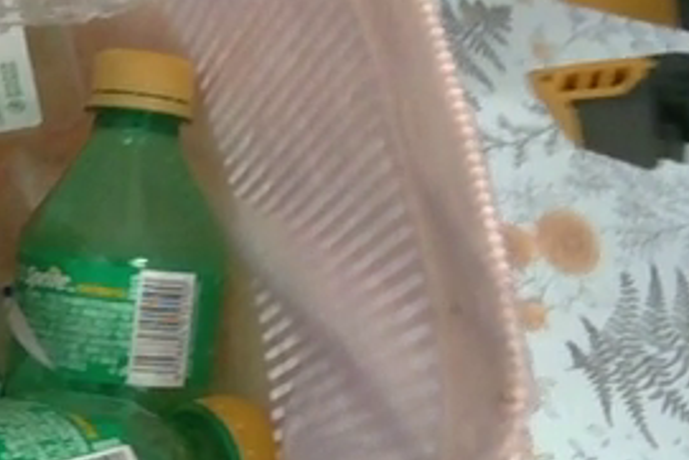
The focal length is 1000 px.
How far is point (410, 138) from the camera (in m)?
0.21
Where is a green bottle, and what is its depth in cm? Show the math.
Position in the image: (120, 255)
Endpoints: (32, 219), (222, 235)
Size in pixels = sqrt((222 - 32)**2 + (235 - 219)**2) = 191 px
Real size ~ 5.5 cm
Distance = focal length * real size / size in pixels = 1000 * 5.5 / 191 = 28.8 cm
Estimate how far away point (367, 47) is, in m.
0.23
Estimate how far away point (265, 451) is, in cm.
26.1
